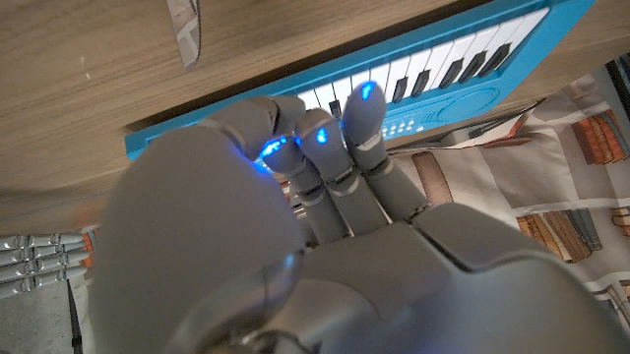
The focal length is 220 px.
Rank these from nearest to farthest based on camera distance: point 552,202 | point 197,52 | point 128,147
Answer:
point 197,52, point 128,147, point 552,202

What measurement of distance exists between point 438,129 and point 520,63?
0.33 meters

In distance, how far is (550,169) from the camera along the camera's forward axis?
54.4 cm

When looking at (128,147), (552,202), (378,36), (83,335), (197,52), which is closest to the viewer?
(197,52)

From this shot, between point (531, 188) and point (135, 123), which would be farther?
point (531, 188)

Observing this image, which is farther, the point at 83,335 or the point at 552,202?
the point at 83,335

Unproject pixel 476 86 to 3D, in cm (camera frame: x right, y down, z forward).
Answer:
(17.5, -9.3, 23.0)

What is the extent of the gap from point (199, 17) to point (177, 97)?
0.303 feet

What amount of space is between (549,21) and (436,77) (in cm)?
7.8

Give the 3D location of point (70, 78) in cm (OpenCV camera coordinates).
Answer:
(-18.0, -7.2, 16.5)

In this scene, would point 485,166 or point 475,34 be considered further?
point 485,166

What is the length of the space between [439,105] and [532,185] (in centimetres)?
48.1

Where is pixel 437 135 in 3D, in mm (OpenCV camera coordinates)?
(336, -115, 577)

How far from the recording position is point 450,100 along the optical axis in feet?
0.81

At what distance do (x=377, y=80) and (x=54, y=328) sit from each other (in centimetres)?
118.9

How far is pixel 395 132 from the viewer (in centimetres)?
29.6

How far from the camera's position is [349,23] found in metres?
0.17

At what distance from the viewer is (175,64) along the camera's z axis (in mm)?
174

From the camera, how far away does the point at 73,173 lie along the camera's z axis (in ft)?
1.05

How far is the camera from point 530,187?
1.720ft

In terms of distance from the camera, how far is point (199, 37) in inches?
6.15

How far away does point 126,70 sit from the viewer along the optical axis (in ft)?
0.56

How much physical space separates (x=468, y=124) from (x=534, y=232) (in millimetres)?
258
